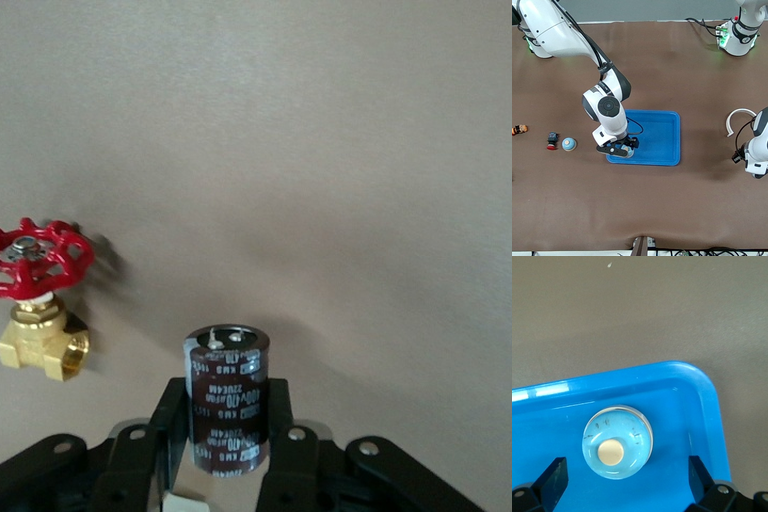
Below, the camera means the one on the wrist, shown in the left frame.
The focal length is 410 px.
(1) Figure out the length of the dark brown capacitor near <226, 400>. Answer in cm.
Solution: 5.4cm
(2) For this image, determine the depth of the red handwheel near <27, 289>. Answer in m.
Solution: 0.158m
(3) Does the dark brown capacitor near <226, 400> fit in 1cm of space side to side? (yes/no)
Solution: no
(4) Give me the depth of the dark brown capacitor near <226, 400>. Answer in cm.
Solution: 14.1cm
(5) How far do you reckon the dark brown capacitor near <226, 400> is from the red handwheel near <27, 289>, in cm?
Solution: 8.8cm
